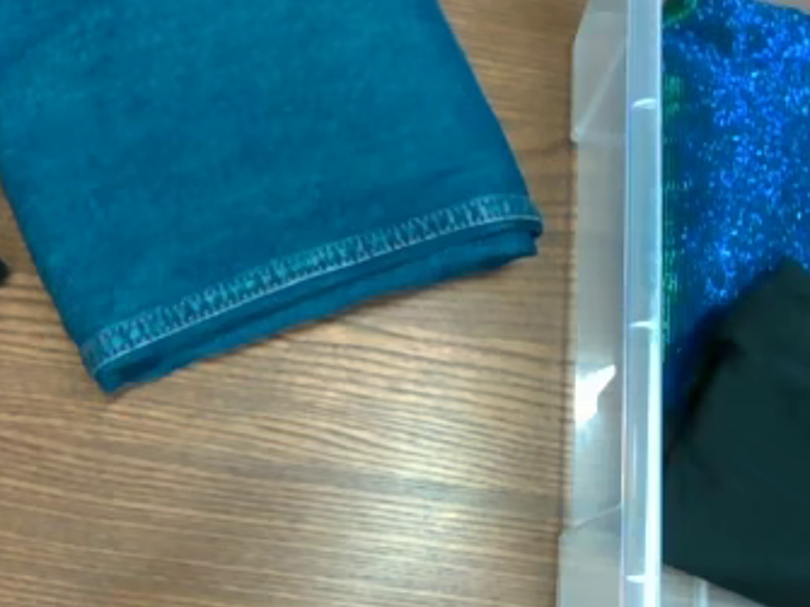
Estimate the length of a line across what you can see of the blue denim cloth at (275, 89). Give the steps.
True size: about 20.8 cm
Edges: (0, 179), (450, 32)
Size in pixels = sqrt((450 - 0)^2 + (179 - 32)^2) = 473 px
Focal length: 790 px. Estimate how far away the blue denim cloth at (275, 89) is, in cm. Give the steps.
Depth = focal length * true size / size in pixels = 790 * 20.8 / 473 = 34.7 cm
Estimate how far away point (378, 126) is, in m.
0.343
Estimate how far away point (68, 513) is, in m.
0.346
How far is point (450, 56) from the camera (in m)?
0.363
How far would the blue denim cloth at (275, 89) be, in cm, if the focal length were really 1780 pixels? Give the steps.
Depth = focal length * true size / size in pixels = 1780 * 20.8 / 473 = 78.3 cm
